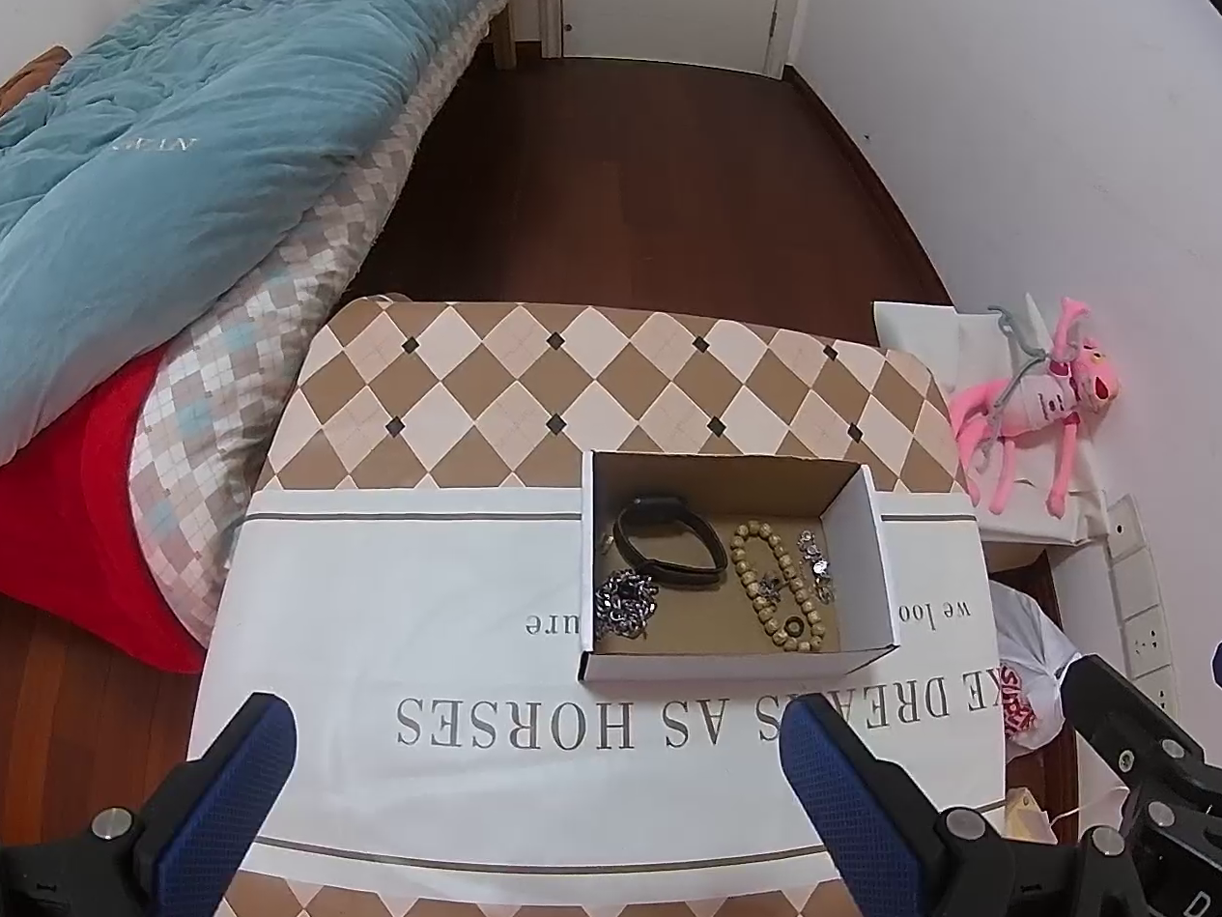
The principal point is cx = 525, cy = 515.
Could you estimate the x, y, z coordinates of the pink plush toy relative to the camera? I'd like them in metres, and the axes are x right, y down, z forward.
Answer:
(0.708, -0.178, 0.680)
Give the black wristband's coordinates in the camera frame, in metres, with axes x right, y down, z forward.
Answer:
(0.075, -0.008, 0.371)
